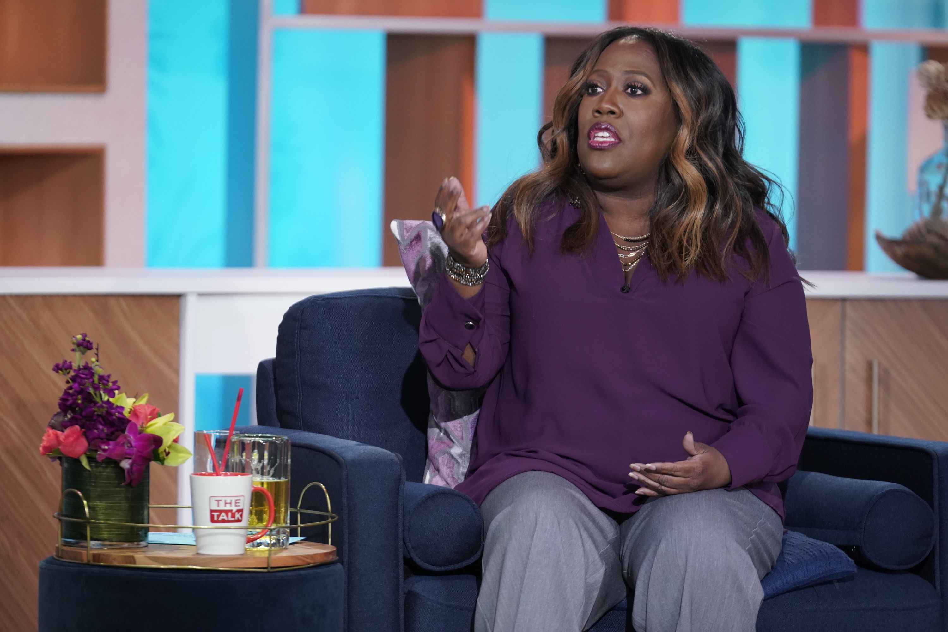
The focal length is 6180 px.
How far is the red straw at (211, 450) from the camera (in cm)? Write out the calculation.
Edge pixels: (204, 432), (219, 474)
Physical size: about 6.5 cm
Size in the image = sqrt((219 - 204)^2 + (474 - 432)^2) = 45 px
Depth = focal length * physical size / size in the image = 6180 * 6.5 / 45 = 892.7 cm
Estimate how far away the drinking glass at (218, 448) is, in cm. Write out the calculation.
Edge pixels: (193, 470), (238, 470)
Physical size: about 6.7 cm
Size in the image = 238 - 193 = 45 px
Depth = focal length * physical size / size in the image = 6180 * 6.7 / 45 = 920.1 cm
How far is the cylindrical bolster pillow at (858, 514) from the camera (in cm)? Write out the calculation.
Edge pixels: (785, 511), (935, 532)
Physical size: about 22.8 cm
Size in the image = sqrt((935 - 785)^2 + (532 - 511)^2) = 151 px
Depth = focal length * physical size / size in the image = 6180 * 22.8 / 151 = 933.1 cm
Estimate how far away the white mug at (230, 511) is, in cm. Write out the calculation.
Edge pixels: (228, 472), (228, 555)
Physical size: about 12.0 cm
Size in the image = 555 - 472 = 83 px
Depth = focal length * physical size / size in the image = 6180 * 12.0 / 83 = 893.5 cm
